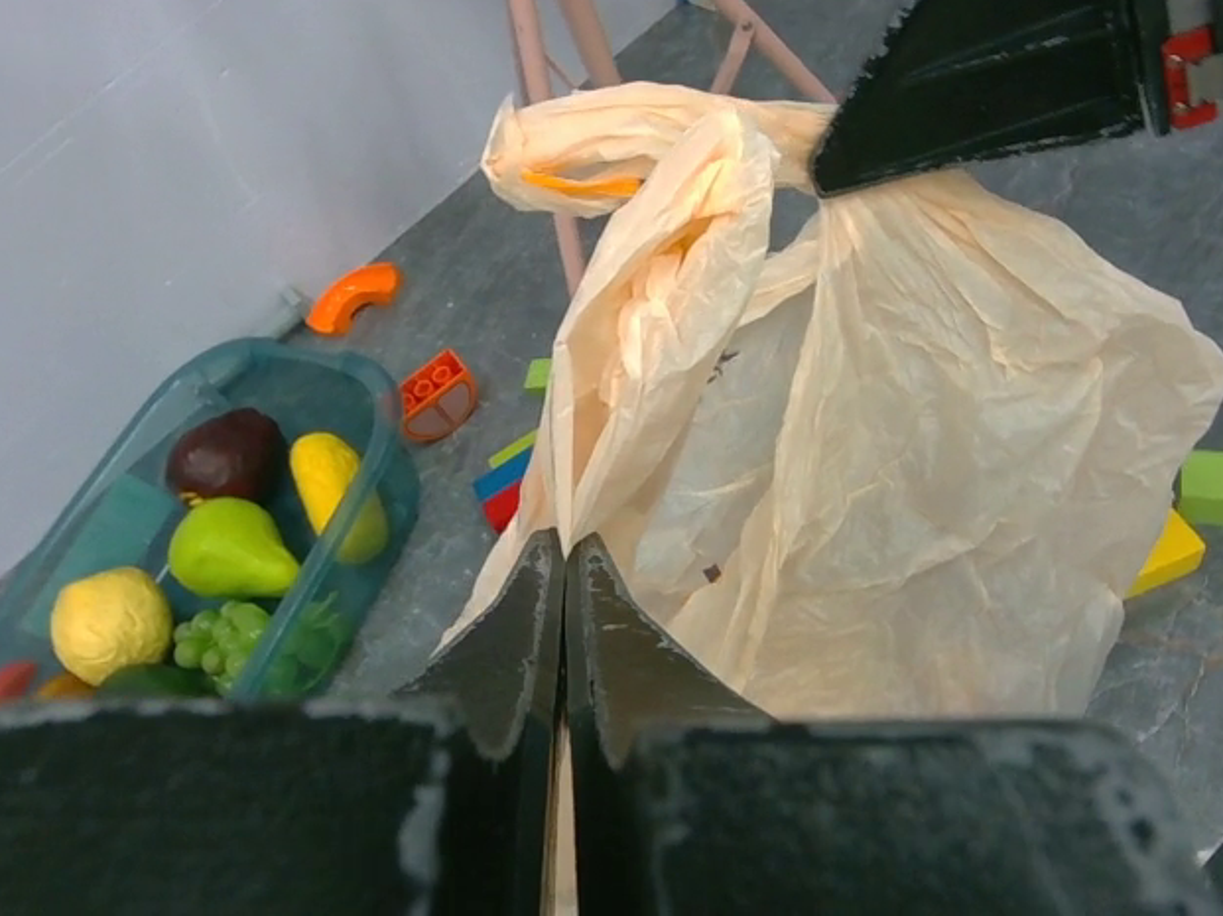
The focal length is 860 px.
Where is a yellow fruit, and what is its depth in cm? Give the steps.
Location: (109, 619)
Edges: (91, 575), (125, 665)
Size in pixels = √((125 − 91)² + (665 − 575)²) = 96 px
Real size ≈ 6.5 cm
Distance from the camera = focal length × real size / size in pixels = 860 × 6.5 / 96 = 58.2 cm
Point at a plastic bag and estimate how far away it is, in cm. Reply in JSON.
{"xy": [875, 422], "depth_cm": 24.8}
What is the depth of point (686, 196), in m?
0.161
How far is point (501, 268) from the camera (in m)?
0.694
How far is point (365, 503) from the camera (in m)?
0.491
